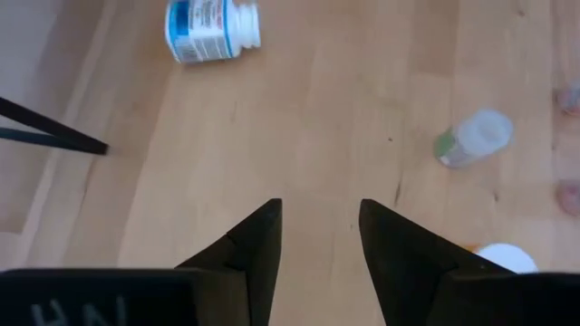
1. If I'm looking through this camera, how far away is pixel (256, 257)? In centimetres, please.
approx. 6.9 centimetres
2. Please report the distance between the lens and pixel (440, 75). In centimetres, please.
approx. 30.1 centimetres
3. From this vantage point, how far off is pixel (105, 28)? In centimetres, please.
approx. 32.2 centimetres
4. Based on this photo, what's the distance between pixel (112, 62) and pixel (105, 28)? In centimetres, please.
approx. 4.5 centimetres
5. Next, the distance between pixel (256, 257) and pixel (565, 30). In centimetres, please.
approx. 42.0 centimetres
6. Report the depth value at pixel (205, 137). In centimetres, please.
approx. 28.9 centimetres
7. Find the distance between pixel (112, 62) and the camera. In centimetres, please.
approx. 31.1 centimetres
